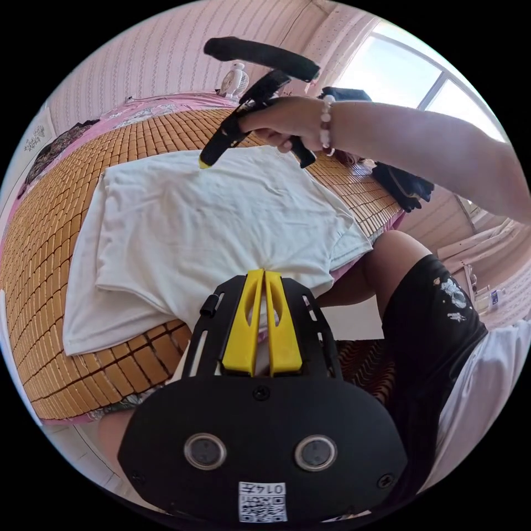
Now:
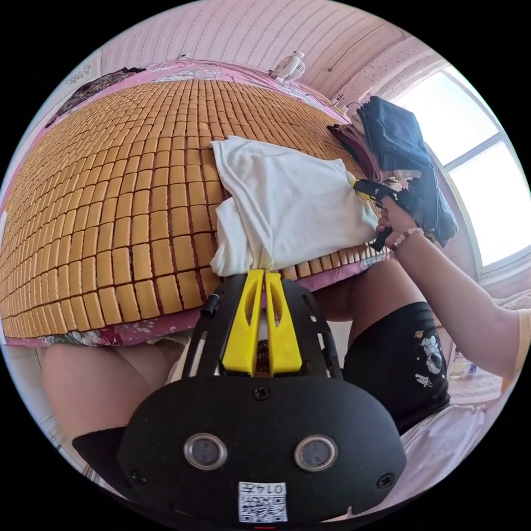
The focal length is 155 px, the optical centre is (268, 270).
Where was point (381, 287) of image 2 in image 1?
[391, 256]
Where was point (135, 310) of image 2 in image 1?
hidden
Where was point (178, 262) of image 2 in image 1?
hidden
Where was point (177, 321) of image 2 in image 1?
hidden
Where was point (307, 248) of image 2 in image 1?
[326, 243]
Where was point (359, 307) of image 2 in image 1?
[378, 281]
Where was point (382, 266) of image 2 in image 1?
[385, 238]
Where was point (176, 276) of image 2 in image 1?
hidden
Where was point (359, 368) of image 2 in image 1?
[399, 330]
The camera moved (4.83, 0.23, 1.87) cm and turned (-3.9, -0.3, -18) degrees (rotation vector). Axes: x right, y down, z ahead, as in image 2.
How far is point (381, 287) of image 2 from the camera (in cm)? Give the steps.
Match in image 1: (391, 256)
Lens distortion: too large to triangulate
Depth ≈ 26.7 cm
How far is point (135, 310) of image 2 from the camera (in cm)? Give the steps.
Match in image 1: hidden, so can't triangulate
Depth ≈ 12.0 cm
